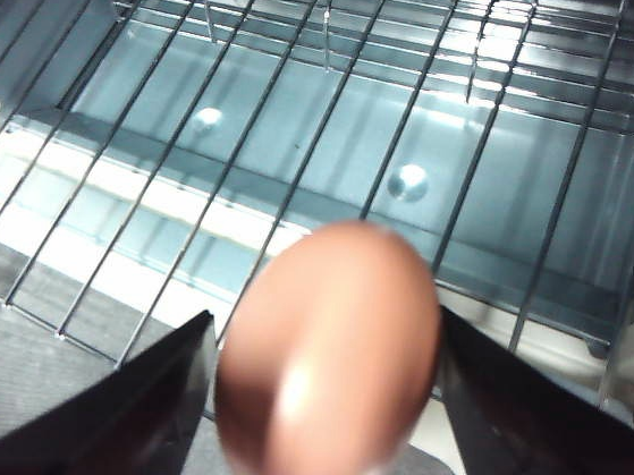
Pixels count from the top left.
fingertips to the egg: 3.2 centimetres
